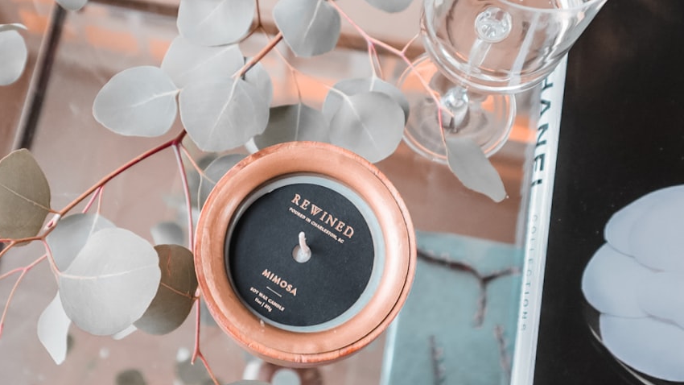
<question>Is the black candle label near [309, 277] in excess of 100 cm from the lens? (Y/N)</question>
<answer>N</answer>
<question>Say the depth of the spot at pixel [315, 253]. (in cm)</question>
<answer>About 47.5 cm</answer>
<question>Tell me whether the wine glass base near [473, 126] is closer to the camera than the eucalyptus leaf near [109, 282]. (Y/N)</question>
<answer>N</answer>
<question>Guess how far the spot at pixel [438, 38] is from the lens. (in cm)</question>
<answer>About 52.3 cm</answer>
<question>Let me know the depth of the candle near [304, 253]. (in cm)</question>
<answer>About 47.2 cm</answer>
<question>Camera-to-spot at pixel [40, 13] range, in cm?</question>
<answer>About 60.9 cm</answer>
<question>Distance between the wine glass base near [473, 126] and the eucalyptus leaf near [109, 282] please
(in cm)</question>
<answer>About 23.8 cm</answer>
